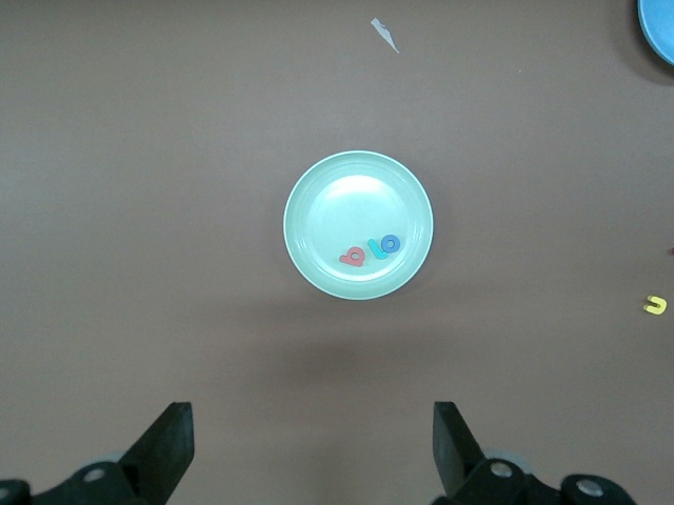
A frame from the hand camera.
how far do the fingers have to go forward to get to the pale mint-green plate at (356, 200)
Roughly is fine. Write numbers in words.
Answer:
forty centimetres
Work out how much the end effector should move sideways and vertically to point at the pale mint-green plate at (356, 200). Roughly is fine. Write numbers in words.
Answer:
three centimetres right, ten centimetres up
